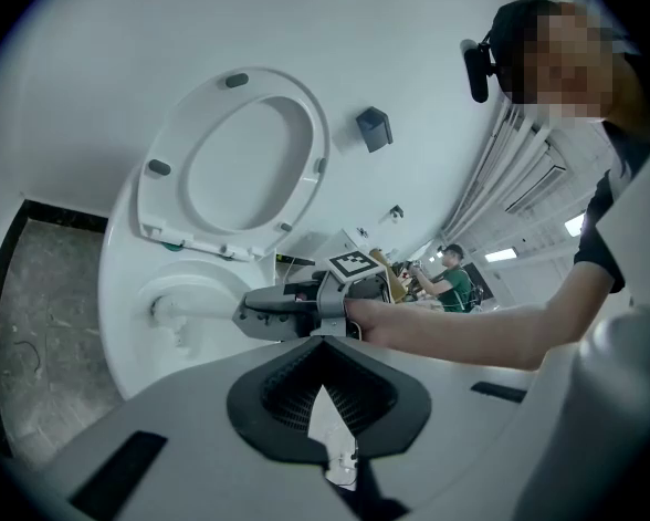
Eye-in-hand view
The spot at pixel 210,167 is how far from the raised seat at 237,157 (inches)? Roughly is fine. Just the number. 2
Find the real distance, not the image one, between the spot at pixel 394,122 and the spot at pixel 397,281. Answer in inches. Roughly is fine. Just the number. 80
I want to know how far the spot at pixel 418,195 is from the spot at pixel 421,193. Answer in inches. Roughly is fine. Just the number. 2
What depth does the camera see the raised seat at 237,157 at (inches)? Roughly is fine. Just the number. 11
Please tell me the depth of the spot at pixel 418,195 as seen from the camera. Answer in inches. Roughly is fine. Just the number. 65
Camera-to-spot at pixel 397,281 range (inches)? Roughly is fine. Just the number. 91
So is the spot at pixel 421,193 further from the camera than 100 in, would you say? no
